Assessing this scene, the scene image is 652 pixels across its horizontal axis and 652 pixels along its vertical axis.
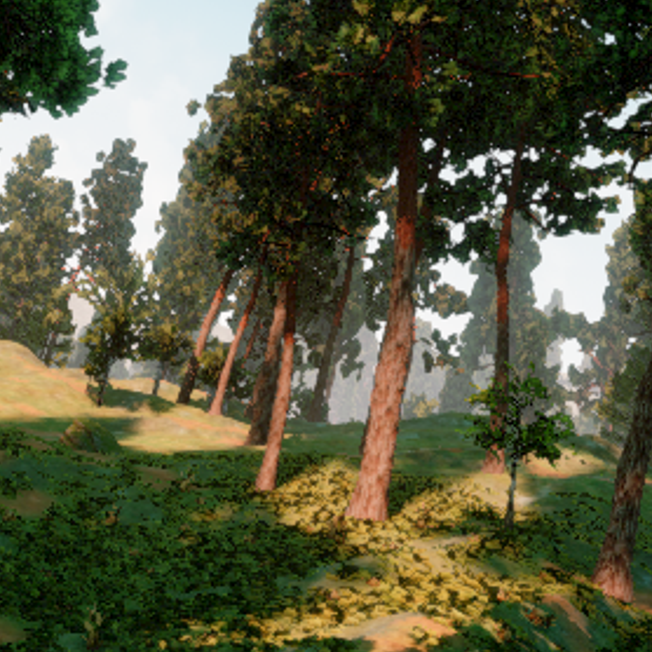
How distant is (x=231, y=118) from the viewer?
61313 millimetres

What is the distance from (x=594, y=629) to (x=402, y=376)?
12.4 metres

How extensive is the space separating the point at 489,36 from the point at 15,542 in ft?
114

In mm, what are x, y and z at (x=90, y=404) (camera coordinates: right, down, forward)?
(-15908, 4925, 50209)

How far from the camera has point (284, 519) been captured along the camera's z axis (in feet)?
94.9

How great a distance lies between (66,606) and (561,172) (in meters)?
35.6

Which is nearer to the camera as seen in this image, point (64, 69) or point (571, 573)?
point (64, 69)

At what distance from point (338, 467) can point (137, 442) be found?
1113 centimetres

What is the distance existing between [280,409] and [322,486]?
4.13 meters

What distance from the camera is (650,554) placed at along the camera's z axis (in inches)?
1333

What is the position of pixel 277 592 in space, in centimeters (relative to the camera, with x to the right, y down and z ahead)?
(-149, 661, 2143)

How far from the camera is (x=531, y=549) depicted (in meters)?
25.5

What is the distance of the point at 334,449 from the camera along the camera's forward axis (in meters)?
48.9

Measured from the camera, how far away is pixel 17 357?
57710 mm

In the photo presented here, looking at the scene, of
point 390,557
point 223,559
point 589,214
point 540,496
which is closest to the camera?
point 390,557

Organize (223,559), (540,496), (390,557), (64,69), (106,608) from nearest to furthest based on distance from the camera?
1. (64,69)
2. (106,608)
3. (390,557)
4. (223,559)
5. (540,496)

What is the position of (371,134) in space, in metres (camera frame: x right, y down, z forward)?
(1.98, -8.90, 34.01)

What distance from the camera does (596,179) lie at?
42820 millimetres

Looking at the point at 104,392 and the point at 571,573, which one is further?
the point at 104,392

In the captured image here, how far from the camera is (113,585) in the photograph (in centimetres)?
2261

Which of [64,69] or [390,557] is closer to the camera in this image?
[64,69]

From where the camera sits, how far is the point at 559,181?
4451 centimetres

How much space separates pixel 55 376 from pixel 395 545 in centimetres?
3554
